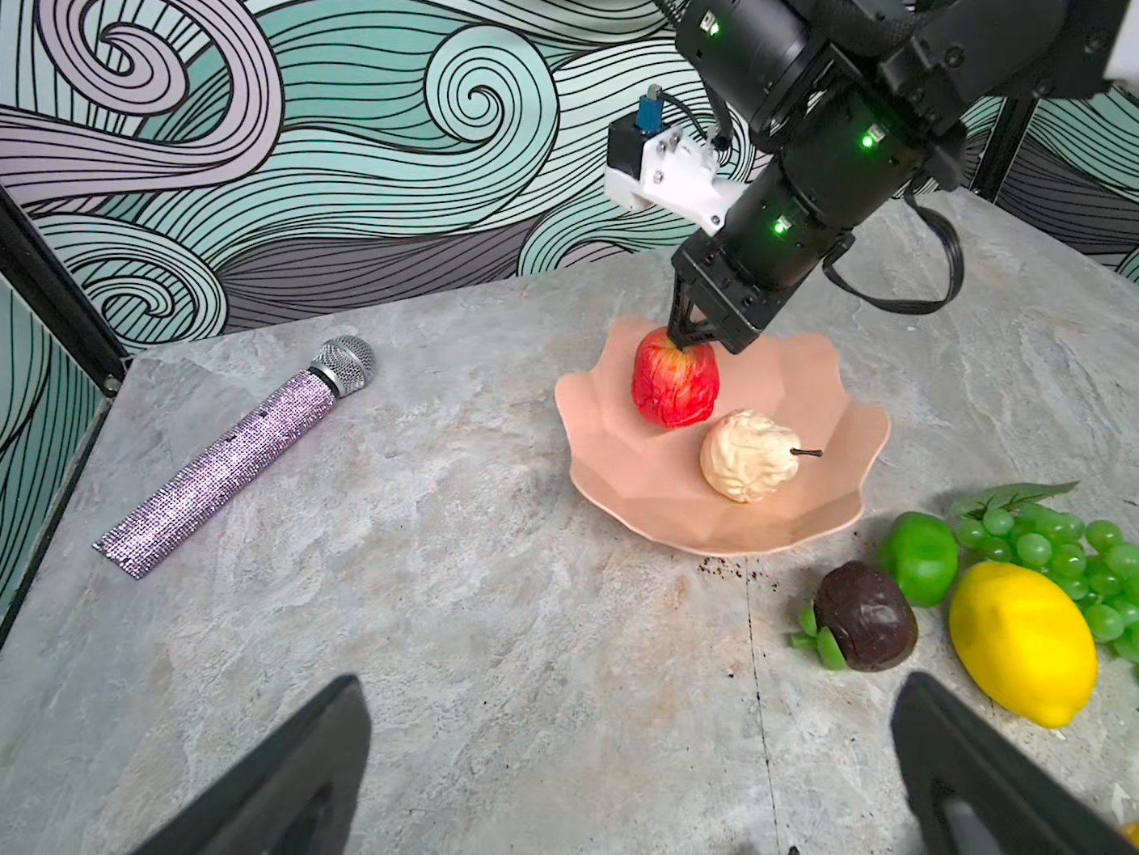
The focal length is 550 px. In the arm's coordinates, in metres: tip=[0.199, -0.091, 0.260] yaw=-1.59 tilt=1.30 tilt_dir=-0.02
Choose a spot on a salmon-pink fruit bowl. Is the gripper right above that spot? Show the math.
Salmon-pink fruit bowl: at (634, 462)
Going straight down, the gripper lands: below the picture
Error right in the picture ≈ 0.006 m
Error up in the picture ≈ 0.256 m
Picture right, in the arm's axes = (cos(yaw), sin(yaw)) = (cos(-1.59), sin(-1.59)) = (-0.019, -1.000)
Picture up, in the arm's axes = (-sin(yaw), cos(yaw)) = (1.000, -0.019)
Move = error right × picture right + error up × picture up = 0.006 × (-0.019, -1.000) + 0.256 × (1.000, -0.019) = (0.256, -0.011) m
New position = tip + move = (0.199, -0.091) + (0.256, -0.011) = (0.455, -0.102) m
Distance to move = √(0.256² + (-0.011)²) = 0.256 m
Lined up (within 0.02 m)? 0.256 ≥ 0.02, so no
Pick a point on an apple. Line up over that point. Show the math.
Apple: at (677, 381)
Going straight down, the gripper lands: below the picture
Error right in the picture ≈ 0.038 m
Error up in the picture ≈ 0.266 m
Picture right, in the arm's axes = (cos(yaw), sin(yaw)) = (cos(-1.59), sin(-1.59)) = (-0.019, -1.000)
Picture up, in the arm's axes = (-sin(yaw), cos(yaw)) = (1.000, -0.019)
Move = error right × picture right + error up × picture up = 0.038 × (-0.019, -1.000) + 0.266 × (1.000, -0.019) = (0.265, -0.043) m
New position = tip + move = (0.199, -0.091) + (0.265, -0.043) = (0.464, -0.134) m
Distance to move = √(0.265² + (-0.043)²) = 0.268 m
Lined up already (within 0.02 m)? 0.268 ≥ 0.02, so no
